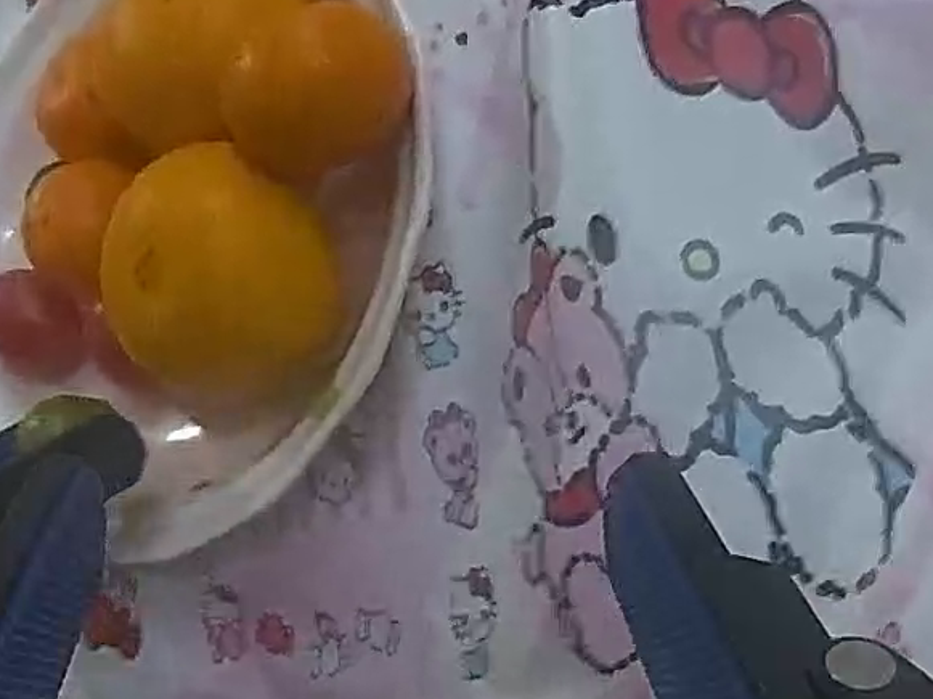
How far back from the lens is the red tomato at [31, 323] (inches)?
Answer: It's about 11.7 inches away.
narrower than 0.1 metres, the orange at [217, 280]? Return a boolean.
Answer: True
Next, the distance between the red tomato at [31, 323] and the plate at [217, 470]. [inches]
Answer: It comes to 3.3 inches.
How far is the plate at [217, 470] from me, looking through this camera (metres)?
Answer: 0.255 metres from the camera.
